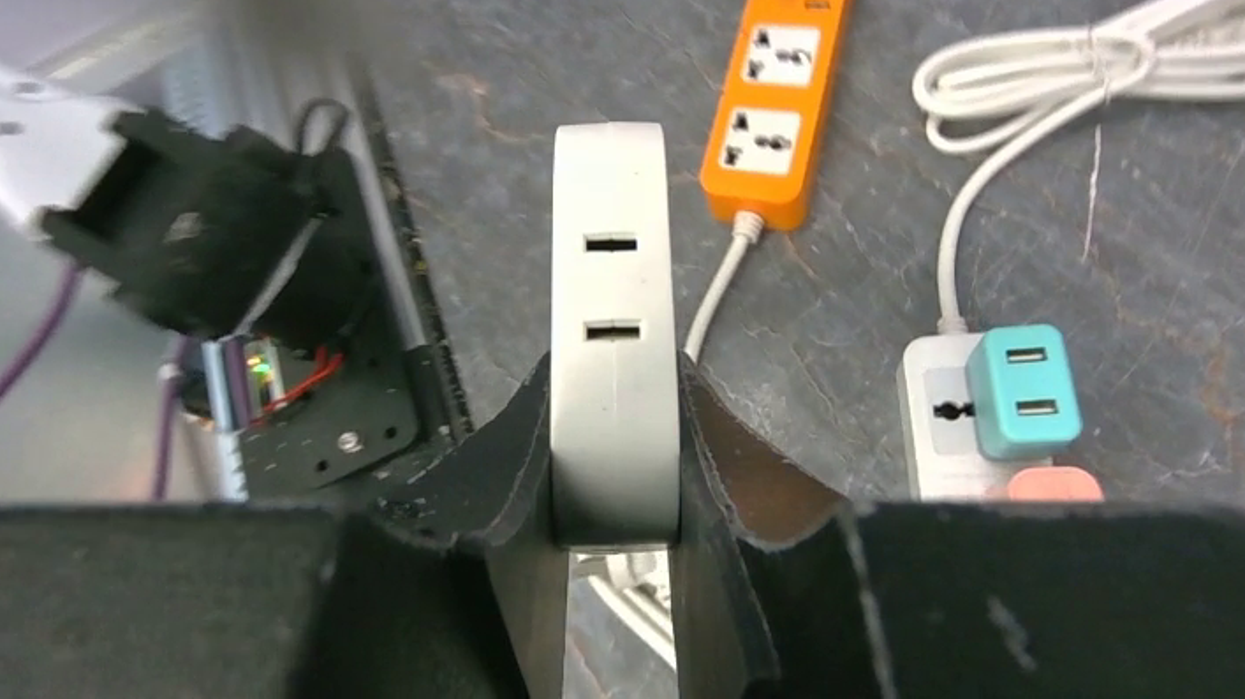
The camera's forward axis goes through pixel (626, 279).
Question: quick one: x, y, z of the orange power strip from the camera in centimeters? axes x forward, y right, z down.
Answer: 35.7, 6.2, -4.9

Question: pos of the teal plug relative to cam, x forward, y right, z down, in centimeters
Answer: 25.3, 13.2, 3.6

